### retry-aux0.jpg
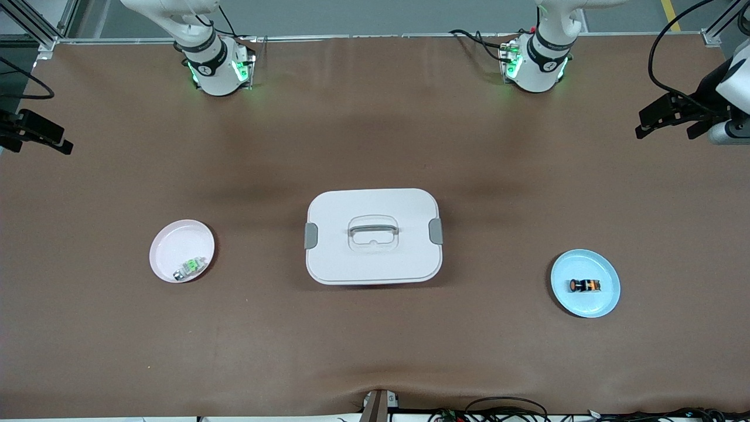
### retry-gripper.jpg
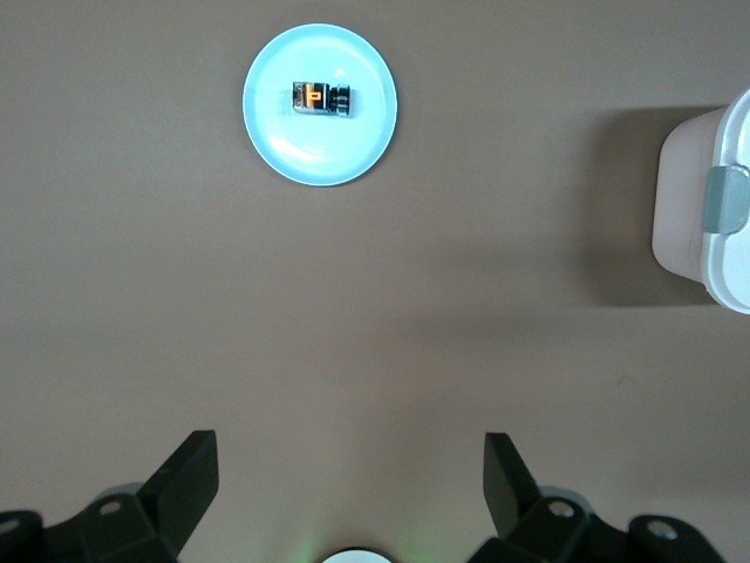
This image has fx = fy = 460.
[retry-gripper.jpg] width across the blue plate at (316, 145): 19 cm.
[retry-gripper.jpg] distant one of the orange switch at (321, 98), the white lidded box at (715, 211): The orange switch.
